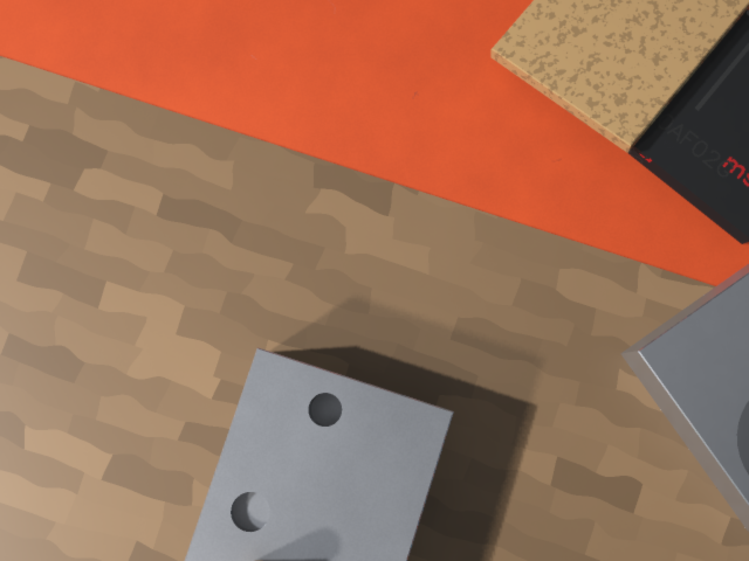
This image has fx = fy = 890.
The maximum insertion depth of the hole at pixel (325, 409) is 1.6 cm.
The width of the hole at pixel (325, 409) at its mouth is 1.3 cm.
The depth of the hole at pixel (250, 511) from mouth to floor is 0.5 cm.
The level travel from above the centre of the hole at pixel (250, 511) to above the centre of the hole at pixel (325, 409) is 4.6 cm.
